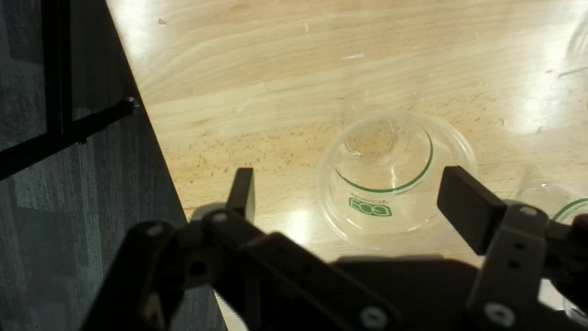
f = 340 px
- the cup @ x=394, y=182 camera distance (cm): 31.6
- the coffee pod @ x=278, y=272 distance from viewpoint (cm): coffee pod not visible
